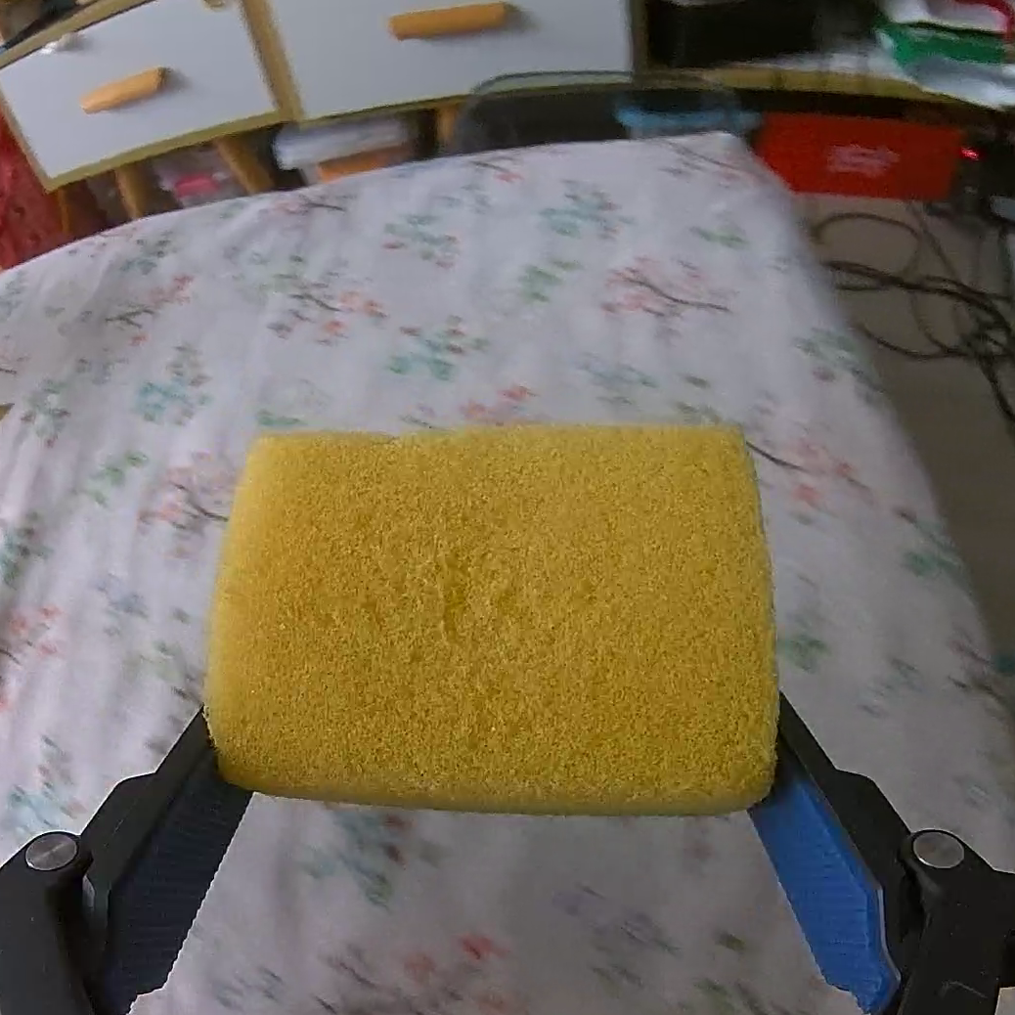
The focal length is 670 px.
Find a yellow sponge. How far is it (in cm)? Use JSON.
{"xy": [493, 620], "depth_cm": 8.9}
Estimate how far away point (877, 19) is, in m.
0.516
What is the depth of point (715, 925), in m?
0.169
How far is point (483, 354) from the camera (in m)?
0.263
